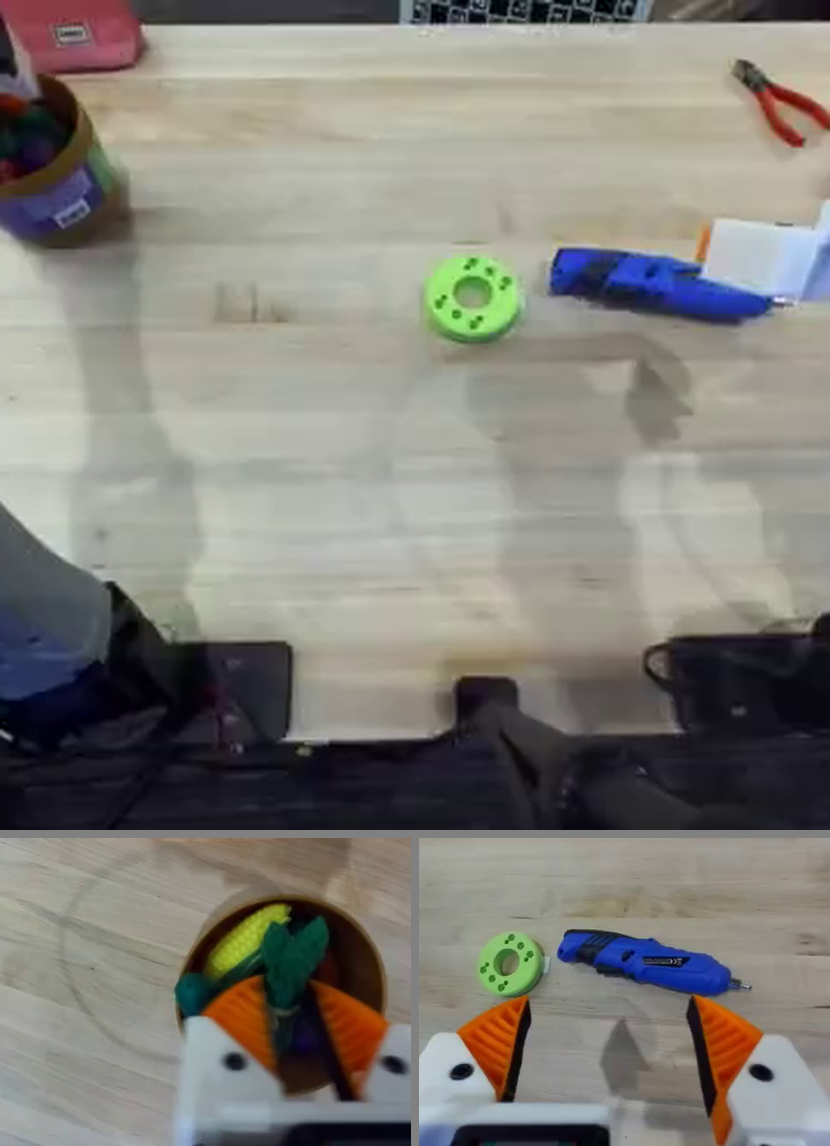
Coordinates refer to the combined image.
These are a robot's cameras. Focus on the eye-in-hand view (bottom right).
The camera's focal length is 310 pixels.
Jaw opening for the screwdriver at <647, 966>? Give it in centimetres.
4.9 cm
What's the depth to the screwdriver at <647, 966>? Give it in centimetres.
35.2 cm
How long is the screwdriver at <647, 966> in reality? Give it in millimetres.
219 mm
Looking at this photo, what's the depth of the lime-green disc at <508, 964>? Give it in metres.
0.431 m
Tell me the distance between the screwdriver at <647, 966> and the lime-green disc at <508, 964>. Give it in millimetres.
197 mm
